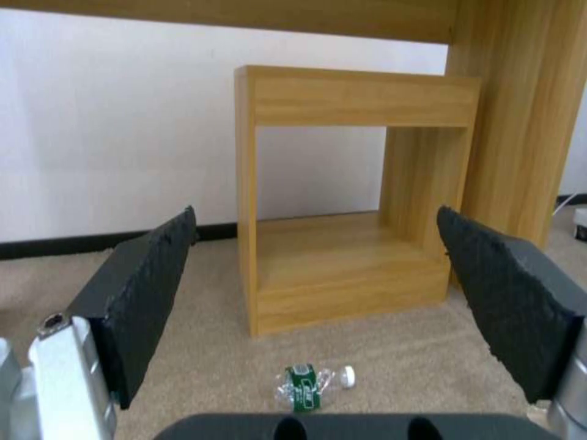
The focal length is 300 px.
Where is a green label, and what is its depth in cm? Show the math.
Pixel: (306, 398)
Opposite edges: (294, 389), (316, 385)
Apparent size = √((316 − 294)² + (389 − 385)²) = 22 px
Actual size ≈ 4.4 cm
Depth = focal length × actual size ÷ apparent size = 300 × 4.4 ÷ 22 = 60.0 cm
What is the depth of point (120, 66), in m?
0.90
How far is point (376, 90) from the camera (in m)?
0.60
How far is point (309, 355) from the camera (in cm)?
68.8
